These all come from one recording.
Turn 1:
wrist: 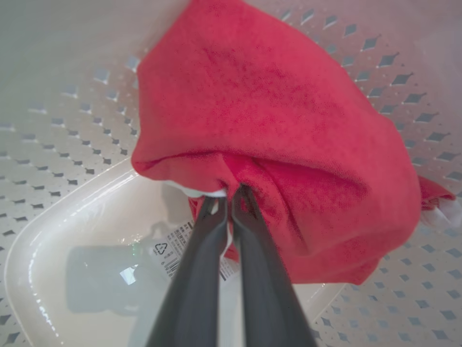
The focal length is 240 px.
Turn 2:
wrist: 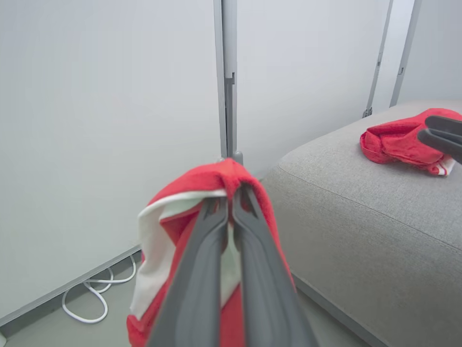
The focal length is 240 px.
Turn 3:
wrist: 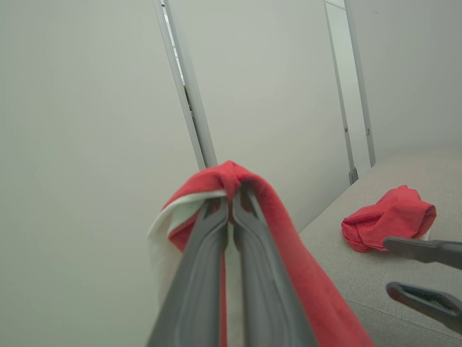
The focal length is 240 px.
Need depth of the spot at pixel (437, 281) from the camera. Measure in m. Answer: 0.378
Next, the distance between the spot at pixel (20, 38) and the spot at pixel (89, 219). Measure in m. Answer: 0.400
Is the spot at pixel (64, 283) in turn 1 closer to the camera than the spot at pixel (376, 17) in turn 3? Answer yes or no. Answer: yes
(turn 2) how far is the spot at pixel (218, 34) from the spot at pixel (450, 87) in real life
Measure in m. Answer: 1.069
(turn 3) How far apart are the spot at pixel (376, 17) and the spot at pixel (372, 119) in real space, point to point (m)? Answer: 0.459
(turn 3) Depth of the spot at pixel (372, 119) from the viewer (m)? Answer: 1.128
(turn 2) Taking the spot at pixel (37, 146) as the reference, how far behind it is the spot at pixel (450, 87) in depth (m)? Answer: 0.525
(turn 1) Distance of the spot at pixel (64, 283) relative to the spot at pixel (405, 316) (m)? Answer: 0.243
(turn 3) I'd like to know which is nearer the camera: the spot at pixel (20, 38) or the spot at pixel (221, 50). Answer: spot at pixel (20, 38)
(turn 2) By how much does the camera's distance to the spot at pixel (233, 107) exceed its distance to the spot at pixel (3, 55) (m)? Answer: 0.381
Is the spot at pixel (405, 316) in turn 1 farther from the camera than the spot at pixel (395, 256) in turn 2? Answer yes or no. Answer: no
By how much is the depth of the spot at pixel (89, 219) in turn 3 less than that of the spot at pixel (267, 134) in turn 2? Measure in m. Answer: 0.366
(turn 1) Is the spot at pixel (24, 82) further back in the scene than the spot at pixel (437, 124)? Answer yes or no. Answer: no
